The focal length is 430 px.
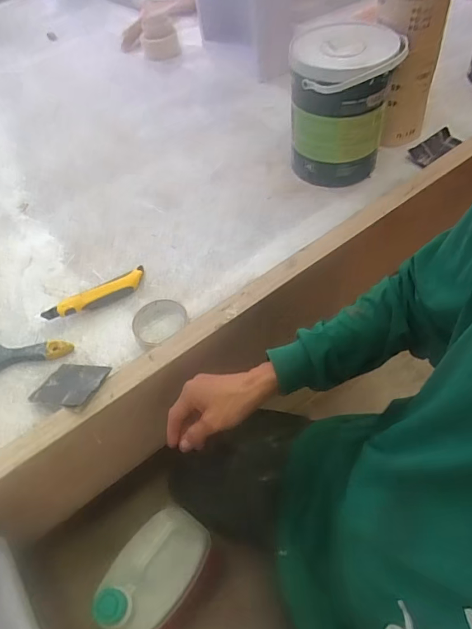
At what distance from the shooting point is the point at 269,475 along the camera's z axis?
24.69 inches

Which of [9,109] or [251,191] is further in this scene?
[9,109]

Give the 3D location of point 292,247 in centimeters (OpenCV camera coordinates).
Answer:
(10.0, -11.8, 75.7)

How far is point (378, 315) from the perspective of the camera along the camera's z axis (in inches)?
18.95

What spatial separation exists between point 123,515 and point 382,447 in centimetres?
61.7

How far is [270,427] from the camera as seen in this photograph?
0.71 metres

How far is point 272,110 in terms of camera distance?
105.4cm

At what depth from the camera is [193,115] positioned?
105.9 centimetres

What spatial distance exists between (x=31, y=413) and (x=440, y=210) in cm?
75.7

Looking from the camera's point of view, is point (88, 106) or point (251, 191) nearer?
point (251, 191)

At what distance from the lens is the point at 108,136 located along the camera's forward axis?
1001 mm

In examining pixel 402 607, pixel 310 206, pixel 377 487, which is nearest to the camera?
pixel 402 607

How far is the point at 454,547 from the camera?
0.955 ft

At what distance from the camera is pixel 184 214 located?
0.82 meters

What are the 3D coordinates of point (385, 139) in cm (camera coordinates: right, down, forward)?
(30.8, -36.0, 88.8)

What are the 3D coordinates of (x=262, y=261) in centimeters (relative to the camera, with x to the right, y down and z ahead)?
(4.5, -9.1, 73.5)

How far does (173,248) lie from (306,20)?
1.21 metres

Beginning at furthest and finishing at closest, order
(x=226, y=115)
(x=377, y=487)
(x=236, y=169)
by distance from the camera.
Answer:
1. (x=226, y=115)
2. (x=236, y=169)
3. (x=377, y=487)

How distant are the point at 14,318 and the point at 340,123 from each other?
0.64 metres

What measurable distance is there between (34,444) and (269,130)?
81.2cm

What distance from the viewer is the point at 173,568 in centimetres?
60.5

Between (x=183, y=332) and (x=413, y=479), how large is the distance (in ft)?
1.18

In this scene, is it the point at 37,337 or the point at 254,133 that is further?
the point at 254,133
